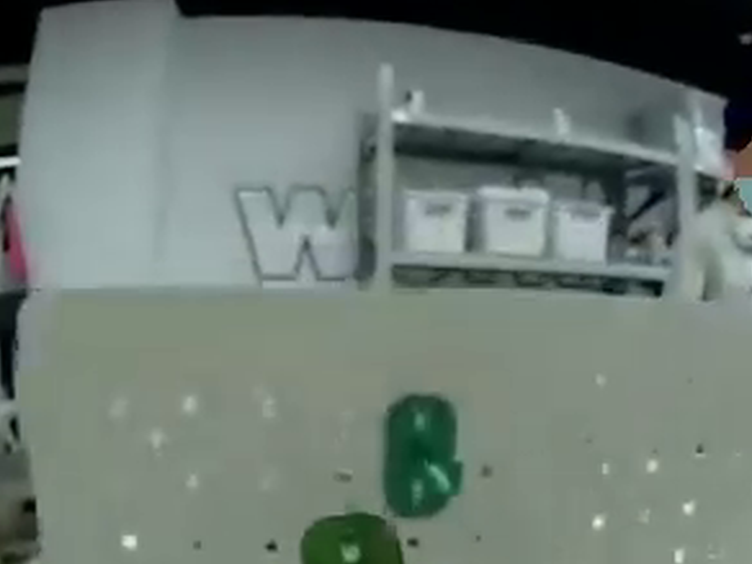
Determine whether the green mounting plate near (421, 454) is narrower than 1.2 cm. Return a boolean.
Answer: False
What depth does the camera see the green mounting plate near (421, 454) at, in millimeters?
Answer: Around 185 mm.
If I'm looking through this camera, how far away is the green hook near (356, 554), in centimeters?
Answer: Roughly 11.9 cm.
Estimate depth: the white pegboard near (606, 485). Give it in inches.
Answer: I'd say 7.7 in.
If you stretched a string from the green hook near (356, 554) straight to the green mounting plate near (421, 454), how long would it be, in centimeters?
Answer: About 7.0 cm apart.
